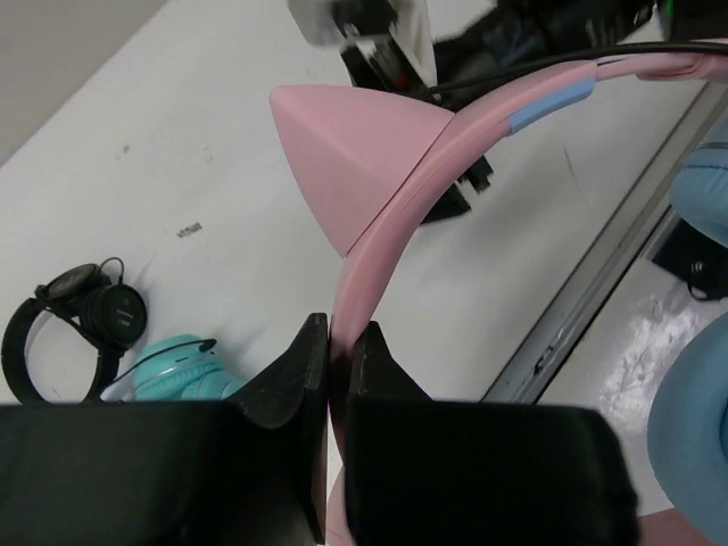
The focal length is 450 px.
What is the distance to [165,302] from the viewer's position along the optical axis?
0.521 meters

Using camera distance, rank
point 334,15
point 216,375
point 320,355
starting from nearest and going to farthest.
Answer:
point 320,355, point 334,15, point 216,375

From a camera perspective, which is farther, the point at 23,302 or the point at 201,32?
the point at 201,32

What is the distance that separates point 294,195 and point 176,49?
1.032ft

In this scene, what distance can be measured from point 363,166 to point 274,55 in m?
0.579

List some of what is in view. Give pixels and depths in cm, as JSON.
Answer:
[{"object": "pink headband", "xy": [393, 216], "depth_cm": 11.6}]

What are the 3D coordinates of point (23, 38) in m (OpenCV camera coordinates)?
(-0.429, -0.301, 0.558)

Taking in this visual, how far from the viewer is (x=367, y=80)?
25.4cm

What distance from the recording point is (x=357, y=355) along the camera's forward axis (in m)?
0.106

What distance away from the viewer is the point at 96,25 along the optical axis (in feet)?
2.016

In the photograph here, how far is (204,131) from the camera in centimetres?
58.8

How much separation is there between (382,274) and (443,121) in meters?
0.043

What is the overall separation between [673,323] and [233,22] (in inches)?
26.57

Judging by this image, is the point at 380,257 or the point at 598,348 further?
the point at 598,348

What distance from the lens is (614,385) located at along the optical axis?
16.59 inches

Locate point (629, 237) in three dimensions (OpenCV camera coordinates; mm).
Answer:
(279, -42, 465)

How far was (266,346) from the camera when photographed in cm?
48.7

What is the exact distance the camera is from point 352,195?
0.395ft
